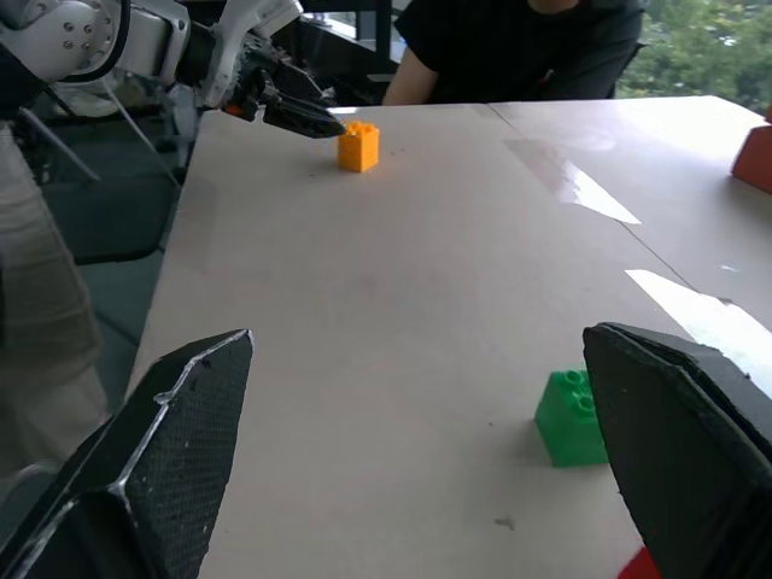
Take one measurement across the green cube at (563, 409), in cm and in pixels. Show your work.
Actual size ≈ 4.7 cm
Edge pixels: (555, 372), (577, 466)
Size in the image = sqrt((577 - 555)^2 + (466 - 372)^2) = 97 px
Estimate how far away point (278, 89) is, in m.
0.405
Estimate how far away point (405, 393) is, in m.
0.260
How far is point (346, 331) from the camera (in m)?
0.300
